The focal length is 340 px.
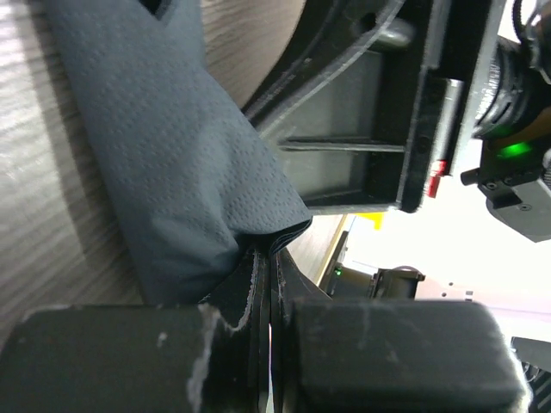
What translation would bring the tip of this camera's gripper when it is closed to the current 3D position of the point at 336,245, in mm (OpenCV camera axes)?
(101, 43, 402)

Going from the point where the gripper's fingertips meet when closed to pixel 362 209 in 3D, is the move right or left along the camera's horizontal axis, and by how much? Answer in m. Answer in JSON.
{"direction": "right", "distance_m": 0.035}

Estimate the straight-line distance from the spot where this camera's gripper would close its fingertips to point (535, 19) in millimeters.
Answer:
162

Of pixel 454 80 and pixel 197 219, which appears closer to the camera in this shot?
pixel 197 219

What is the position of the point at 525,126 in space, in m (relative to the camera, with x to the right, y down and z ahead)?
(0.142, -0.047, 0.191)

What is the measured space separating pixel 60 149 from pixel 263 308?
5.9 cm

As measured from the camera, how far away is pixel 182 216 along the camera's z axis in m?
0.092

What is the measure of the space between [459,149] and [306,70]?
2.61 inches

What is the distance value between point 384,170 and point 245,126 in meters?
0.061

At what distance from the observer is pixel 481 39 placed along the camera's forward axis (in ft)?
0.370

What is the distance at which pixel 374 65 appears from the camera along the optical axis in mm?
119

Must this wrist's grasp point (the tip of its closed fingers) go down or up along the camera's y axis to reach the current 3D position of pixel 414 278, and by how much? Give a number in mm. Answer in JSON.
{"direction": "down", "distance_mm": 82}

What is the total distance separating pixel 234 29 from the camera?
127 millimetres

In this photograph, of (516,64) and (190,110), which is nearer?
(190,110)

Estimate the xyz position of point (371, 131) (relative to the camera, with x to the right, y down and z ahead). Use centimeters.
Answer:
(3.6, -2.9, 12.9)

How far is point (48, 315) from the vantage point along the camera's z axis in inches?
1.31

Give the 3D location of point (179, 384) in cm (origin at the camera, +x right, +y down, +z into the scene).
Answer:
(-0.8, 1.5, 2.9)

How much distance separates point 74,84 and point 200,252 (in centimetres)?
5.3

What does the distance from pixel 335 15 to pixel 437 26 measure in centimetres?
3.5

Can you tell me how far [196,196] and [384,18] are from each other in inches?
3.05

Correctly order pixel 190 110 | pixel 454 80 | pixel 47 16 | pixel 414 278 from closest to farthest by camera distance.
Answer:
1. pixel 47 16
2. pixel 190 110
3. pixel 454 80
4. pixel 414 278

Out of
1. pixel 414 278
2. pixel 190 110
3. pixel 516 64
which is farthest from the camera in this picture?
pixel 414 278

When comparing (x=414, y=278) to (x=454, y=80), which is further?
(x=414, y=278)

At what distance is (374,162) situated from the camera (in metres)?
0.132

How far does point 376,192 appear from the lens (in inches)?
5.27

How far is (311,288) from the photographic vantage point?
0.301ft

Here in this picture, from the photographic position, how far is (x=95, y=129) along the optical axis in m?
0.079
